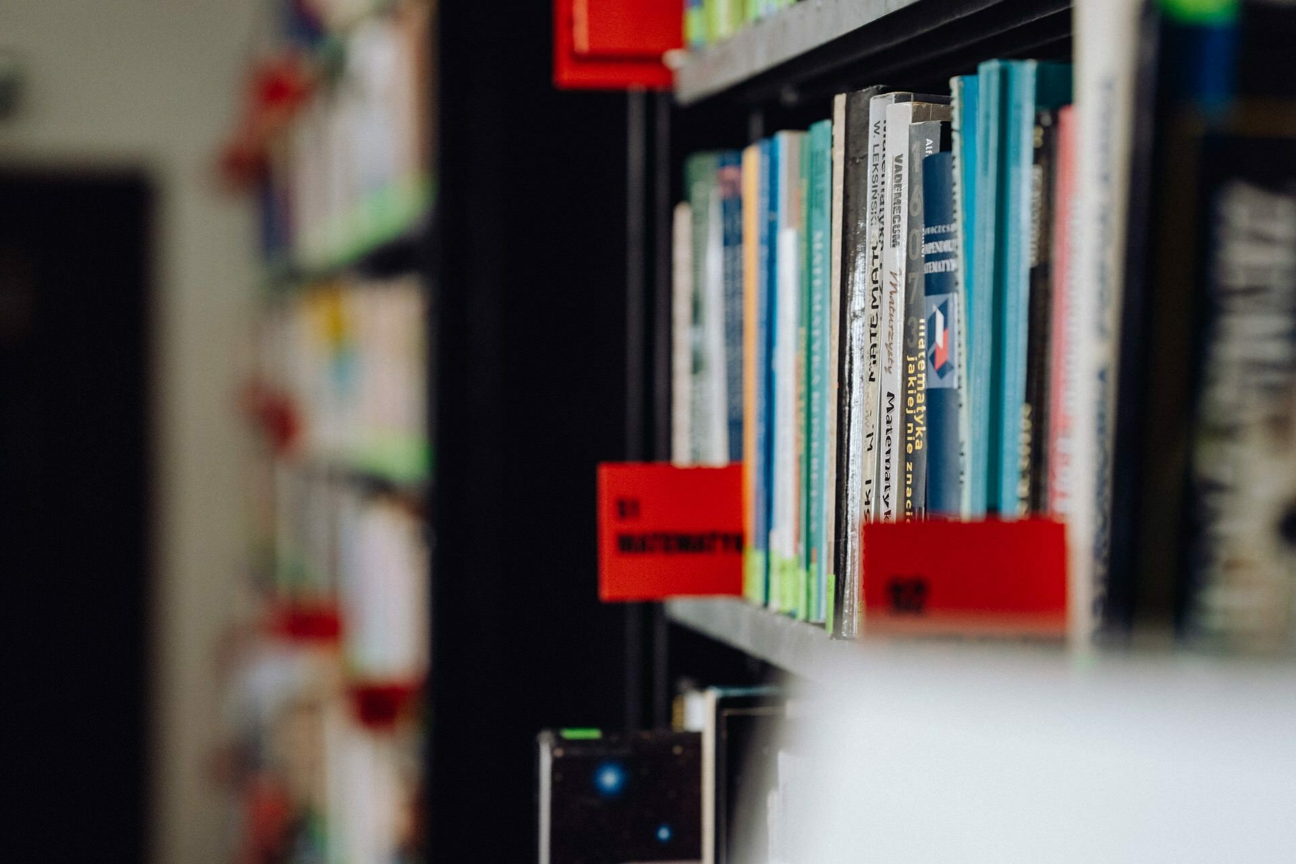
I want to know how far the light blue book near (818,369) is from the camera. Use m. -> I'd say 0.973 m.
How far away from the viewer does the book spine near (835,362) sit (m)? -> 0.943 m.
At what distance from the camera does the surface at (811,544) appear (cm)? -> Approximately 98.6 cm.
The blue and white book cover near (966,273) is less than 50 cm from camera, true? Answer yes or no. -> no
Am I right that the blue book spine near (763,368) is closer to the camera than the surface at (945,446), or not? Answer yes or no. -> no
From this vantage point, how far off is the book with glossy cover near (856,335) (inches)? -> About 36.3 in from the camera.
